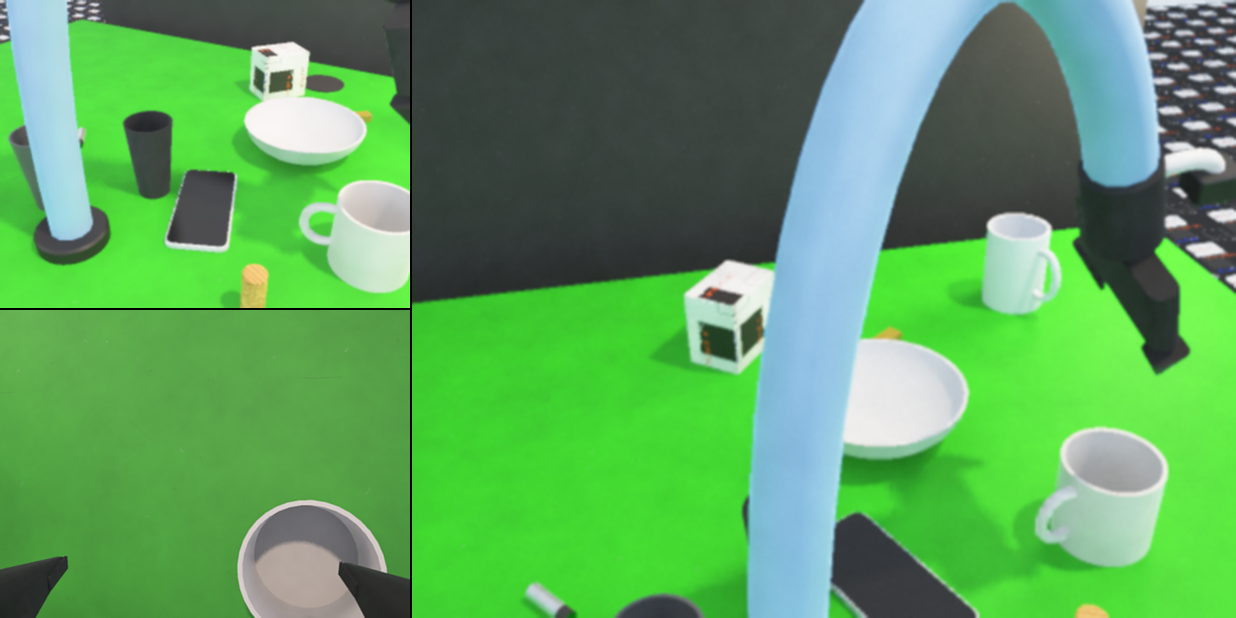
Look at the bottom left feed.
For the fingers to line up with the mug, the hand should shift 8 cm right.
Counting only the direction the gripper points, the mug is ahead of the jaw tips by 15 cm.
